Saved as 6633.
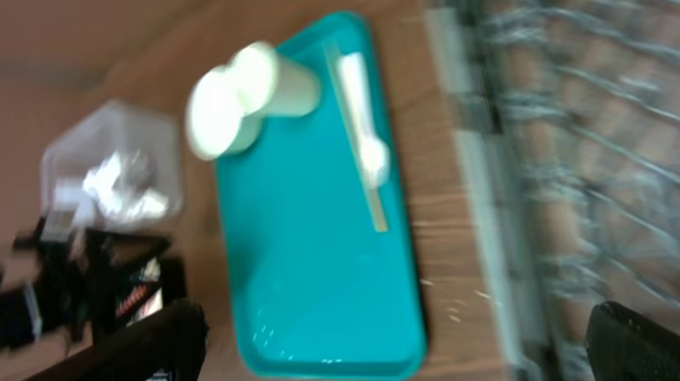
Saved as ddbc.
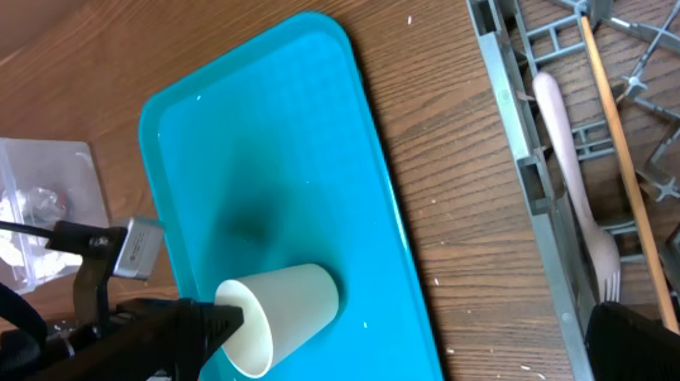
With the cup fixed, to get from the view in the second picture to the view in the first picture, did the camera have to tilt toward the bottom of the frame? Yes
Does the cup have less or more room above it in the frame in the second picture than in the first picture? More
